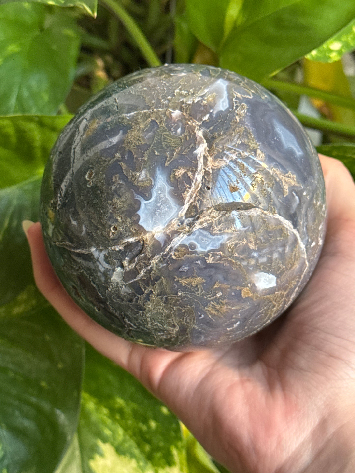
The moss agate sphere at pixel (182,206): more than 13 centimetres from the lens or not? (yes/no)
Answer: Yes.
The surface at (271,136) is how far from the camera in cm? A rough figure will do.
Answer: 20
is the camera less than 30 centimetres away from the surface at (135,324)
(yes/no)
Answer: Yes.
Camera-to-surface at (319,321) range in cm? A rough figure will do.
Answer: 23
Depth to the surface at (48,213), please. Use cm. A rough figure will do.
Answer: 21
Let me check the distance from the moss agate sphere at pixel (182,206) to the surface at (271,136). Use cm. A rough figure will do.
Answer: 4
